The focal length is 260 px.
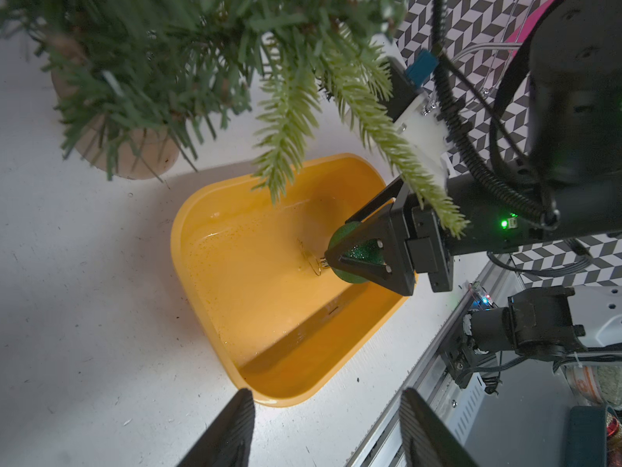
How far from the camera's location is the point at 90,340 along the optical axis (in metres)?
0.18

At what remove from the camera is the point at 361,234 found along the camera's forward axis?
0.20m

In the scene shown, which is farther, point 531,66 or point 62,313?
point 62,313

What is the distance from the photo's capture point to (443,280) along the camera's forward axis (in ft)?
0.60

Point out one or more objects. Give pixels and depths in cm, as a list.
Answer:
- glittery green bauble (360, 254): 22.3 cm

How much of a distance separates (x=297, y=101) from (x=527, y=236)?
171mm

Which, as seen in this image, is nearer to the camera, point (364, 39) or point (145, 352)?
point (364, 39)

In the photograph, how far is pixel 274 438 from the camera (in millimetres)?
228

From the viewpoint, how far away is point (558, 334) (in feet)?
1.00

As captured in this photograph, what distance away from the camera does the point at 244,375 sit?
22.7 cm

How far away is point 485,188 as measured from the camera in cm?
17.1

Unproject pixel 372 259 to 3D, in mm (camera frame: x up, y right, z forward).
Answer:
(-21, 52, 222)

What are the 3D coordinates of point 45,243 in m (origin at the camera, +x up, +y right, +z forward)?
(-0.007, -0.187, 0.181)

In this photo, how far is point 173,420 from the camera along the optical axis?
0.627ft

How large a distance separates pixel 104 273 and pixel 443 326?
0.45 m

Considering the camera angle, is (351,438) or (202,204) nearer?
(202,204)

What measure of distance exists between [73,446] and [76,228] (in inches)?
5.37

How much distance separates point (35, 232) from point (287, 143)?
20.6cm
